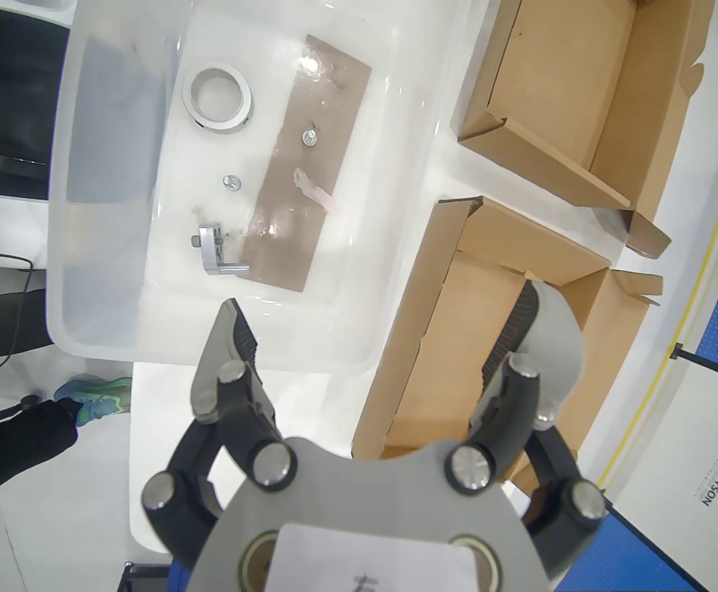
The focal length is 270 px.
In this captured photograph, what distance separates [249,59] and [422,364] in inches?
13.79

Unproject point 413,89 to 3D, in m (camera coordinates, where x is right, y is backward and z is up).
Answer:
(0.045, -0.249, 0.187)

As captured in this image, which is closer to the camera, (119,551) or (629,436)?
(119,551)

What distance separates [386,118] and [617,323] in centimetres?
48.1

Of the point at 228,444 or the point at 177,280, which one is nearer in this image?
the point at 228,444

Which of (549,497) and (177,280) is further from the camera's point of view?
(177,280)

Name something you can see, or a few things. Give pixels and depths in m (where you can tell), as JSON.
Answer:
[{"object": "brown card", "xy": [330, 90], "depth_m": 0.227}, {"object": "clear plastic bin", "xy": [102, 315]}, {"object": "L-shaped metal bracket", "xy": [215, 259], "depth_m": 0.213}, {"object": "metal ring", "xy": [217, 98]}]

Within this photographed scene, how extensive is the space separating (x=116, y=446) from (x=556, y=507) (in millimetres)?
1410

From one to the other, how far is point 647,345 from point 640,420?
86.1 centimetres

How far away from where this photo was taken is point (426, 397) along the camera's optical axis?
0.35m

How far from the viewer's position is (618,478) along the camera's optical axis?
2.21 metres

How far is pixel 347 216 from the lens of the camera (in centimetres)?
26.2

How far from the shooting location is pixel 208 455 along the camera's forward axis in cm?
7.8

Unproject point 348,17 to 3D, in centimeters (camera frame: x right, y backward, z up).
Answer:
(-1.5, -21.5, 23.0)

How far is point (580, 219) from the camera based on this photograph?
14.15 inches

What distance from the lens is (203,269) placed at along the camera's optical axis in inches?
9.17

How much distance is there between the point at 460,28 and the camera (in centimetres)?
17.5

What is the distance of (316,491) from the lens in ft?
0.18
